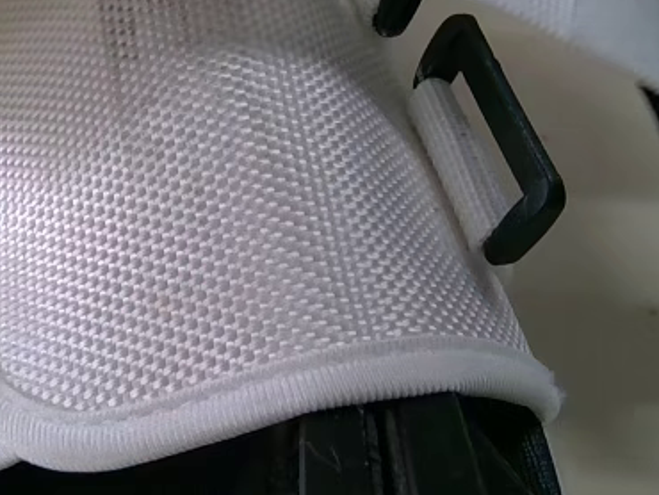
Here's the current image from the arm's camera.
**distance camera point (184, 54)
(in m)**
0.090 m

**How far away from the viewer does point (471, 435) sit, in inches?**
2.6 in

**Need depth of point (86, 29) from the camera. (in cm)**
9.3 cm

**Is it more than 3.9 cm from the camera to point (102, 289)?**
yes

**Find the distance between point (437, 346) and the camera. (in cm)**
7.0 cm

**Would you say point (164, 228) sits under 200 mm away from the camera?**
yes

